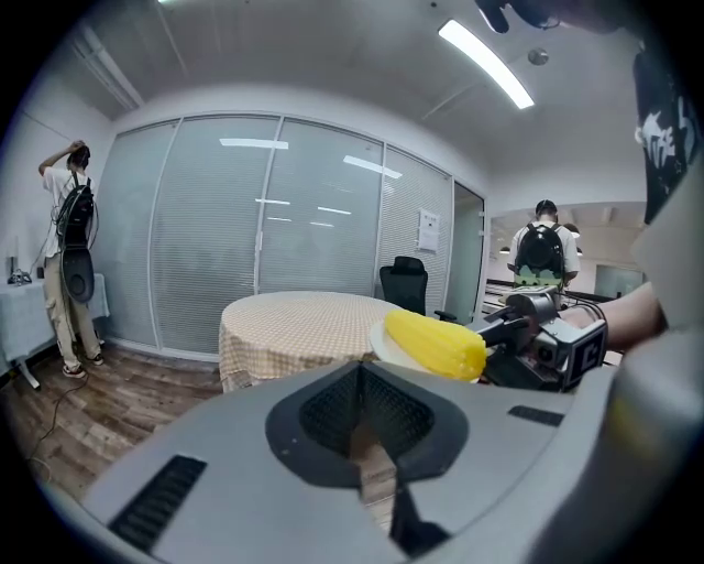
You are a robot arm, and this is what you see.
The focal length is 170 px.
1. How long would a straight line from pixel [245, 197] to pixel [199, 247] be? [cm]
56.5
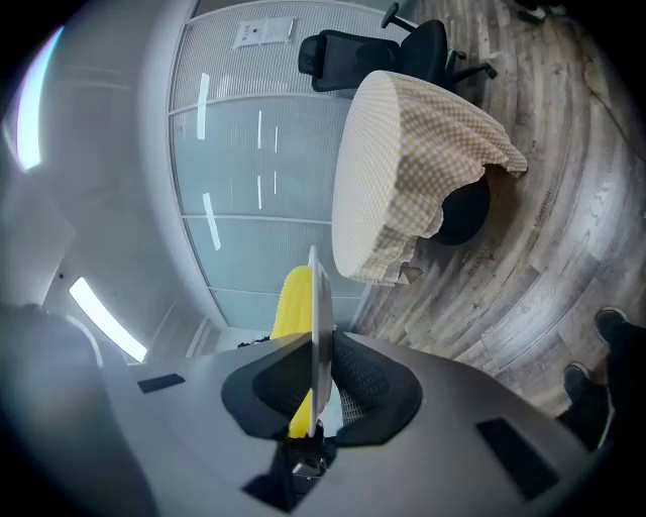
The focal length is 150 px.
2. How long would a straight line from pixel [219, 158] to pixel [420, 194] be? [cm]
155.2
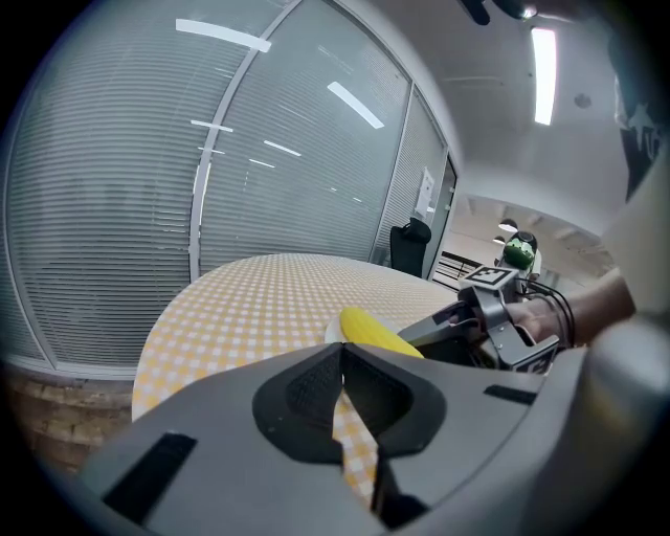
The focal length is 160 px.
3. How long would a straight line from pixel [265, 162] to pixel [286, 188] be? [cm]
14.3
